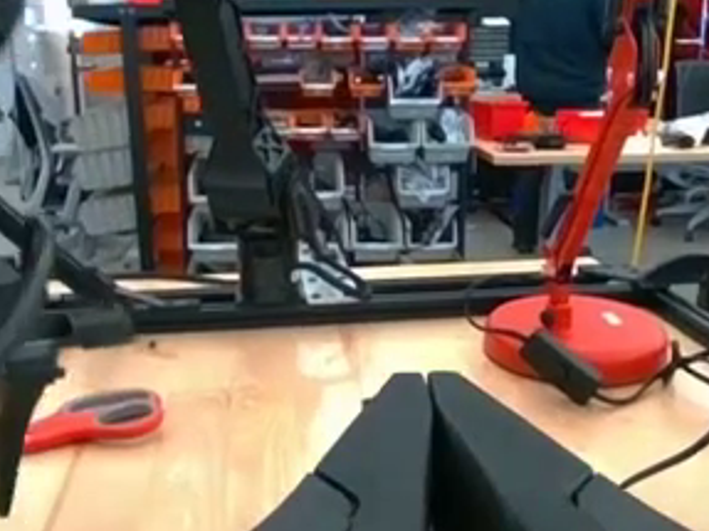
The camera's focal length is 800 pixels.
- the surface at <495, 216> camera range: 139.7 inches.
- depth gap the surface at <431, 324> vs the surface at <581, 361>: 6.6 inches.
- lens-to-surface at <653, 465> distance: 19.7 inches.
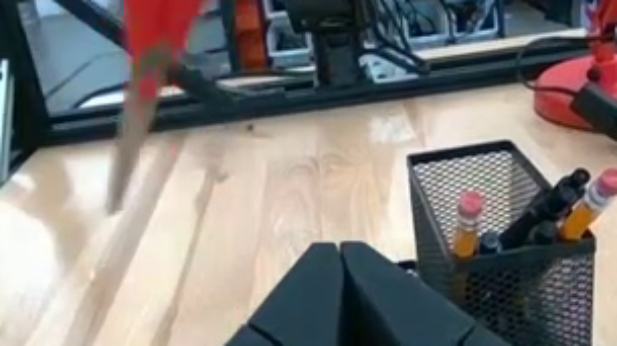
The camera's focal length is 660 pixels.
- the surface at <17, 316> camera range: 17.2 inches.
- depth gap the surface at <399, 77> vs the surface at <201, 217>: 8.1 inches.
- lens-to-surface at <397, 278> distance: 3.5 inches.
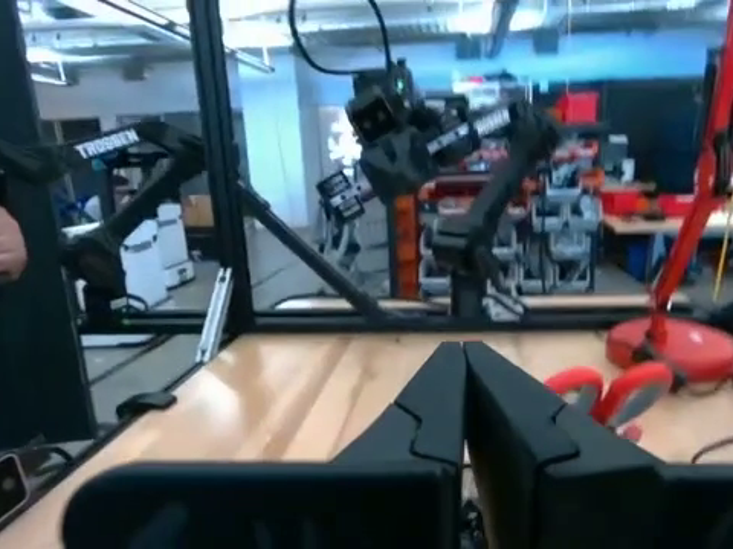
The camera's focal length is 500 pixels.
- the surface at <497, 275> camera range: 29.2 inches.
- lens-to-surface at <469, 182> distance: 94.1 inches.
